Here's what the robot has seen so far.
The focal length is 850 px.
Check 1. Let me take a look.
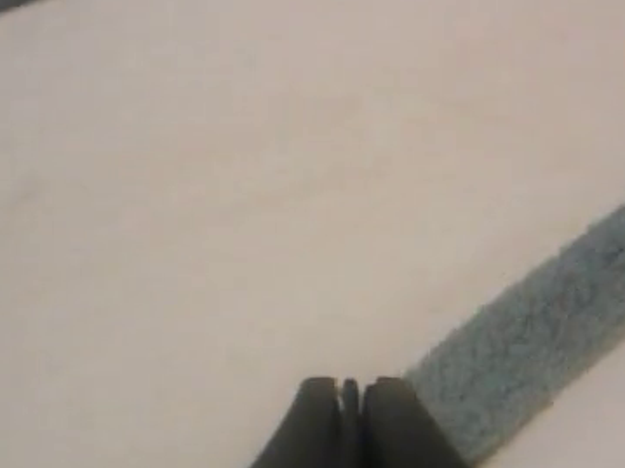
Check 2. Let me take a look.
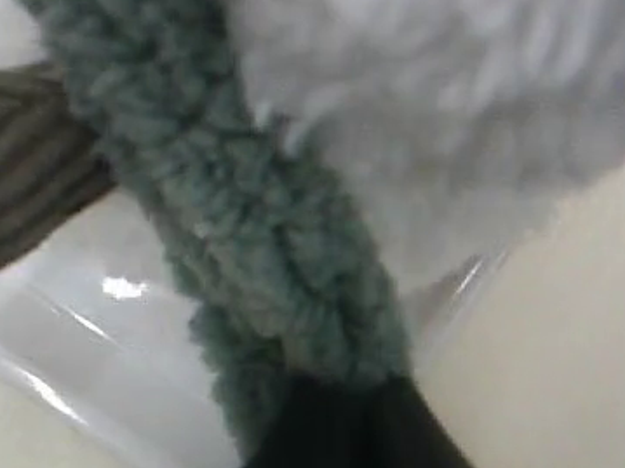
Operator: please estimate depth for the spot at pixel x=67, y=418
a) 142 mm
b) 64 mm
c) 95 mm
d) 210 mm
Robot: d
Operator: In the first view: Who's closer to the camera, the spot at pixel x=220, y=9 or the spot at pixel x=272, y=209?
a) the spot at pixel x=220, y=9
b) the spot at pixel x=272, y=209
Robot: b
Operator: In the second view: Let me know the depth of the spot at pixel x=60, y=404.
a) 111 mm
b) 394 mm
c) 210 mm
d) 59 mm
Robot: c
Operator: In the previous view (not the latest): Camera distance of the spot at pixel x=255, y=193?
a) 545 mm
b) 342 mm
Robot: b
